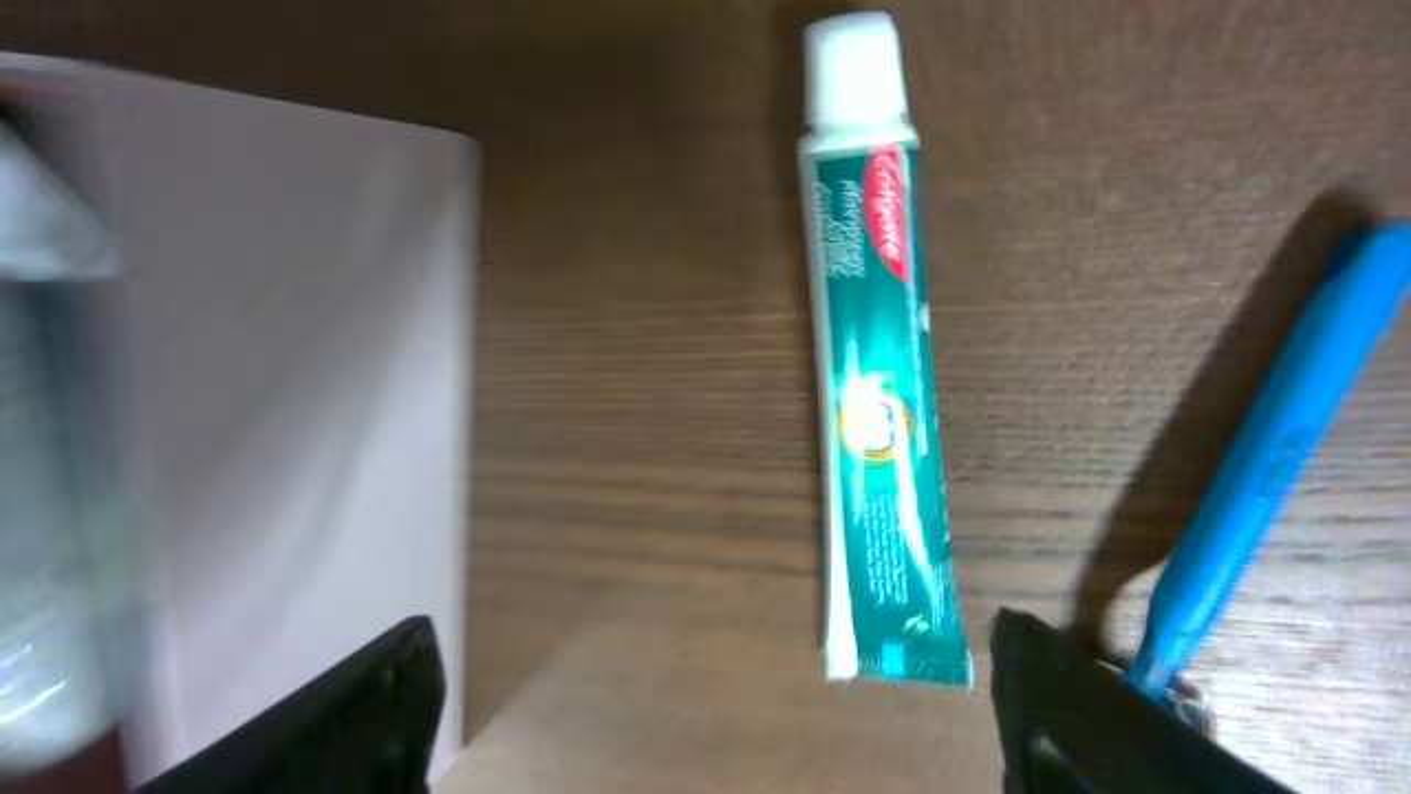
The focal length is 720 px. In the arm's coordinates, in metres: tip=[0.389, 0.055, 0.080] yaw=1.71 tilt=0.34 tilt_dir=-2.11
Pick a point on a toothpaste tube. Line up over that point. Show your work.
Toothpaste tube: pixel (894, 629)
Where the gripper would land: (795, 462)
Error right in the picture ≈ 0.026 m
Error up in the picture ≈ -0.036 m
Picture right, in the arm's axes = (cos(yaw), sin(yaw)) = (cos(1.71), sin(1.71)) = (-0.139, 0.990)
Picture up, in the arm's axes = (-sin(yaw), cos(yaw)) = (-0.990, -0.139)
Move = error right × picture right + error up × picture up = 0.026 × (-0.139, 0.990) + (-0.036) × (-0.990, -0.139) = (0.032, 0.031) m
Goal = tip + move = (0.389, 0.055) + (0.032, 0.031) = (0.421, 0.086) m
Length of the move = √(0.032² + 0.031²) = 0.045 m
Already lined up (within 0.02 m)? 0.045 ≥ 0.02, so no
